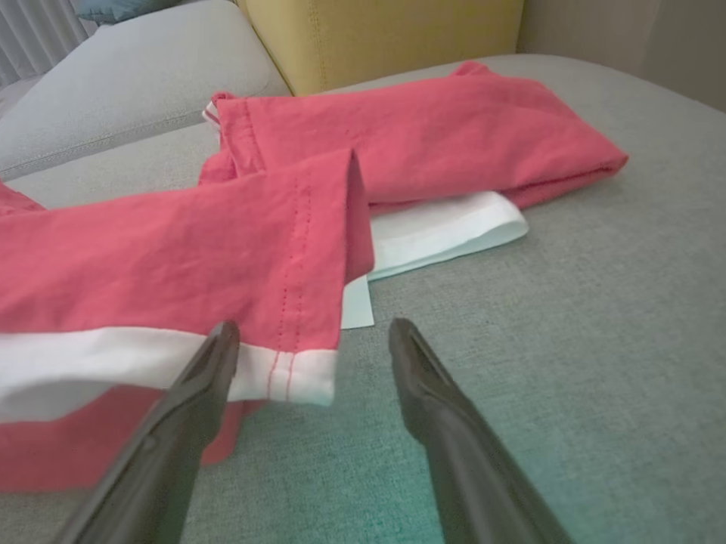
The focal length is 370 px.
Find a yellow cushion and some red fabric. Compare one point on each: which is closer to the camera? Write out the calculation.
Yellow cushion: pixel (339, 42), depth ~ 46.5 cm
Red fabric: pixel (463, 133), depth ~ 19.4 cm
Depths: 19.4 < 46.5
Closer to the camera: red fabric
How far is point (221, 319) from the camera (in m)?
0.110
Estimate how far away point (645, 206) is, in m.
0.186
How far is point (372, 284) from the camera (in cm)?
17.6
